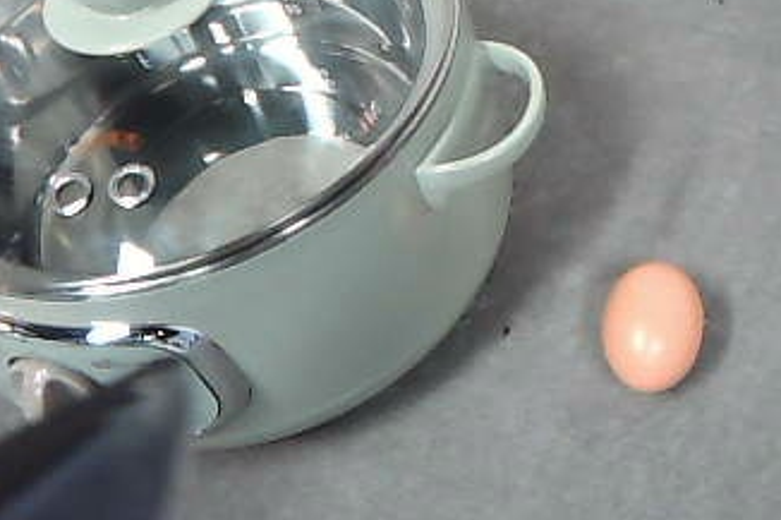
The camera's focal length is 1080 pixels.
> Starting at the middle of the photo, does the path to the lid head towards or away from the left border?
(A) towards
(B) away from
A
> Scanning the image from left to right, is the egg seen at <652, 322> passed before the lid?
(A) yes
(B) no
B
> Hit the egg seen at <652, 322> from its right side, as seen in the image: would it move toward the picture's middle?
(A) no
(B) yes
B
